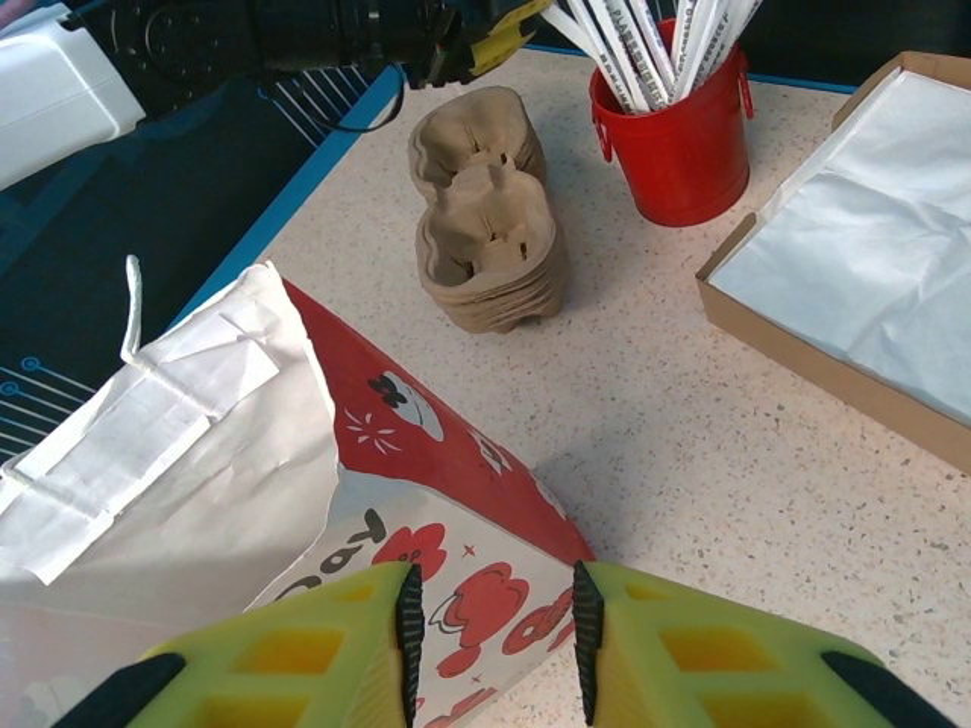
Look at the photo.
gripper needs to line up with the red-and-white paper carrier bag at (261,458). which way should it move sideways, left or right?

left

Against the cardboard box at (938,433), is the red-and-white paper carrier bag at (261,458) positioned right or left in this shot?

left

